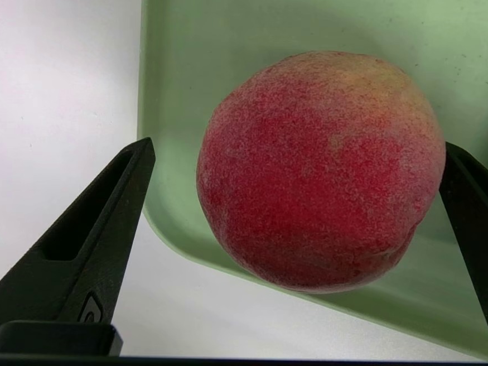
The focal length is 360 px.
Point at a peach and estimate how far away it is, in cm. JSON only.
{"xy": [320, 171], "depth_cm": 7.9}
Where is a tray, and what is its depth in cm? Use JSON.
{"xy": [345, 9], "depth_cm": 12.7}
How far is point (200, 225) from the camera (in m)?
0.179
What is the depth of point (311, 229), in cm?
7.8
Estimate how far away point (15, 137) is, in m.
0.201
